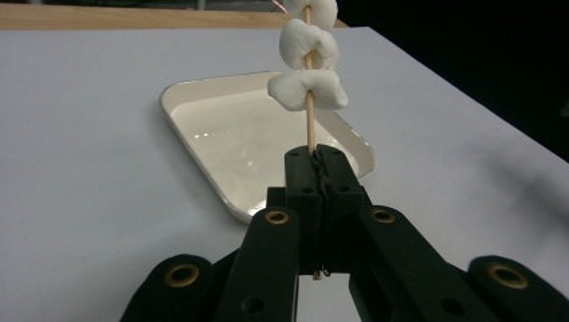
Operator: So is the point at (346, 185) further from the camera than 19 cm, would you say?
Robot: no
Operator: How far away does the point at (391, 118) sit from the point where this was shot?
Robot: 35 cm
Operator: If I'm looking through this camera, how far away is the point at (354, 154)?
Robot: 27 cm
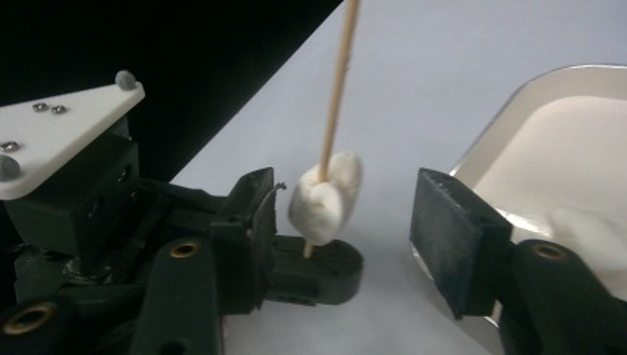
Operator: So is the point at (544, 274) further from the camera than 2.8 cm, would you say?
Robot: yes
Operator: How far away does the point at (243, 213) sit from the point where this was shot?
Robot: 8 cm
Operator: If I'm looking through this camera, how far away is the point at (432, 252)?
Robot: 9 cm
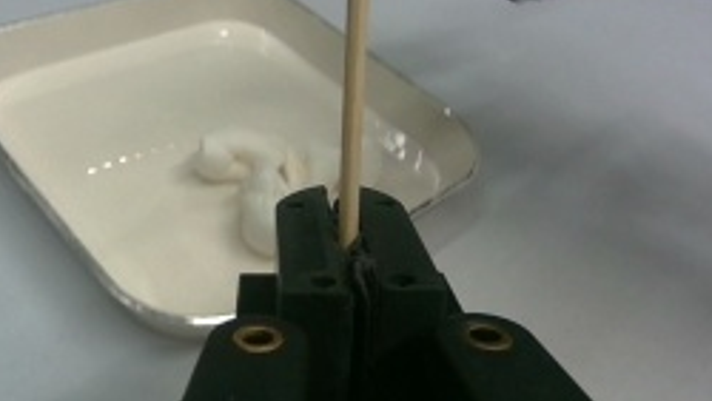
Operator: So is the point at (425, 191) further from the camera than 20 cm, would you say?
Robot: yes
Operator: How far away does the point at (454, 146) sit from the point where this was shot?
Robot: 24 cm
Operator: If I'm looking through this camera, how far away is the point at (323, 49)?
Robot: 27 cm
